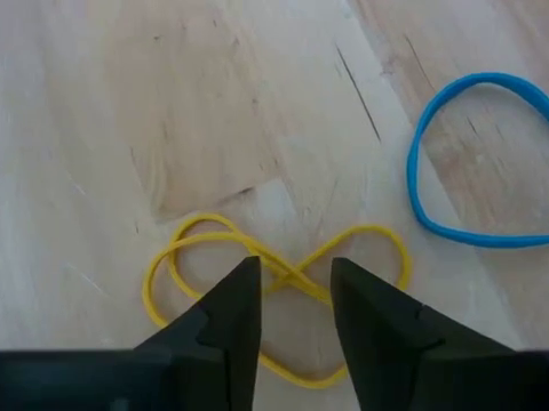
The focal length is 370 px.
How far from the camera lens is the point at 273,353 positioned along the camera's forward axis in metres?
0.111

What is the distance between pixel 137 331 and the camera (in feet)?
0.370

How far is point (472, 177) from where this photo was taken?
119 millimetres

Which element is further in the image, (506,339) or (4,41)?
(4,41)

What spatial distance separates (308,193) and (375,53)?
5.4cm

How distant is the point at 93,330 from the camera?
0.371 ft

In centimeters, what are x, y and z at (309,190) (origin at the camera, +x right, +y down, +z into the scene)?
(1.1, -0.5, 12.0)

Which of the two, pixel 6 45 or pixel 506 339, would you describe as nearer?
pixel 506 339

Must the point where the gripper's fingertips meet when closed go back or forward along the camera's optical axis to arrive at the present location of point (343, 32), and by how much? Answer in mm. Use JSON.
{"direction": "forward", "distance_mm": 19}

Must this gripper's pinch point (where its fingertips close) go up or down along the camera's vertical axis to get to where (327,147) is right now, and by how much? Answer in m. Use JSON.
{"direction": "up", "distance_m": 0.039}

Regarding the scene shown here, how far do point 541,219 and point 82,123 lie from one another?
0.153 metres

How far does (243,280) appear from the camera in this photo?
8.8 centimetres

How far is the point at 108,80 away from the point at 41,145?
0.032m

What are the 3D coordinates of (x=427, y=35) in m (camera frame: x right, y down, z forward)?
(0.052, -0.058, 0.128)

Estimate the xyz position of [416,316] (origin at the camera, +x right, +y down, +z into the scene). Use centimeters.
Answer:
(2.7, 2.1, 7.0)

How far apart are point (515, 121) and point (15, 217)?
0.550 feet

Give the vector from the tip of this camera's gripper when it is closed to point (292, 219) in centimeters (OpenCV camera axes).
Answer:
(-0.1, -1.6, 0.8)

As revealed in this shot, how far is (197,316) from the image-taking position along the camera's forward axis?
0.068 m

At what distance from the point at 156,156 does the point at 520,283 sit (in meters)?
0.121

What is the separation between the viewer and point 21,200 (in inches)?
4.75

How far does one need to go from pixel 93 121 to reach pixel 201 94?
0.039 m

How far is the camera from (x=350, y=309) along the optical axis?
88 mm

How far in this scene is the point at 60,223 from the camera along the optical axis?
11.9 centimetres

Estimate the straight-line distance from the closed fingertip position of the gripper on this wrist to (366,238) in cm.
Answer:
2.5
